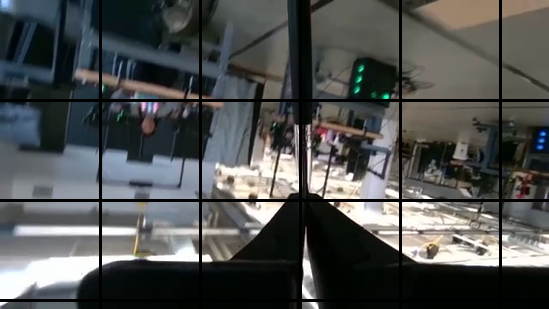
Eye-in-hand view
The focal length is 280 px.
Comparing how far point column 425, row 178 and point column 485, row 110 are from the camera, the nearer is point column 485, row 110.
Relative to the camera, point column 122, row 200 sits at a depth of three hundred ninety-seven centimetres.
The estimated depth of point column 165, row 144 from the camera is three hundred ninety-six centimetres.
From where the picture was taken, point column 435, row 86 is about three hundred fifty-three centimetres away.
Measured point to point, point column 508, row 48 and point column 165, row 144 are three hundred ninety-three centimetres apart.
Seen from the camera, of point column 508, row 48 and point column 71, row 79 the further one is point column 71, row 79.
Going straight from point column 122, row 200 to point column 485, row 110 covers five hundred fifty-seven centimetres.
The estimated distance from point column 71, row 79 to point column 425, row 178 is five hundred ninety-three centimetres.
